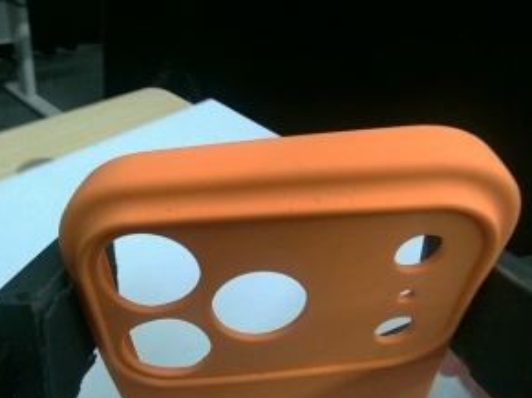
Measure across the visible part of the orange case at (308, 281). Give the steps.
Real size ≈ 7.0 cm
Endpoints: (77, 281), (479, 281)
Apparent size = 479 − 77 = 402 px
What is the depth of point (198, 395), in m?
0.086
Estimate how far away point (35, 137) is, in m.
0.429
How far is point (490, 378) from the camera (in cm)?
7.3
